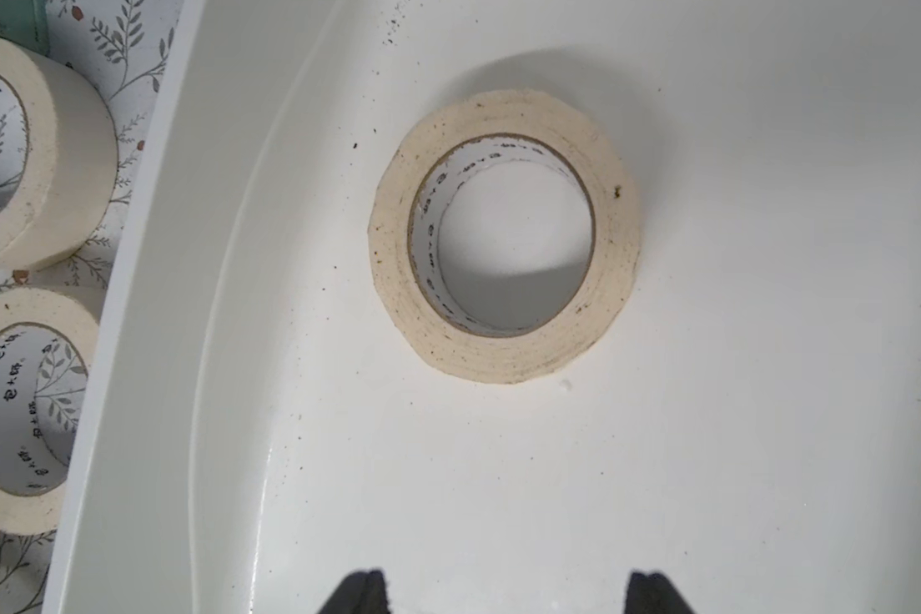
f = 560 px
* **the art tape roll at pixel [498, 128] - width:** 11.7 cm
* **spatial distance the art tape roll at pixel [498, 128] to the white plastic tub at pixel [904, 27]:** 18.6 cm
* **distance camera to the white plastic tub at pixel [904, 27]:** 24.9 cm
